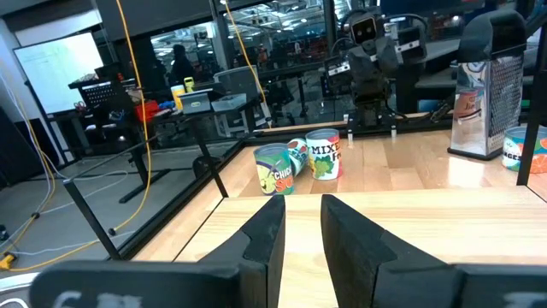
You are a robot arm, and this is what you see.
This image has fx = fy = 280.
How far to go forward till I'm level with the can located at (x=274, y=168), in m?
Around 0.351 m
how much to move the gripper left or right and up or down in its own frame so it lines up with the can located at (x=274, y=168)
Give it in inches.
Left: 0.5 in, down: 5.0 in
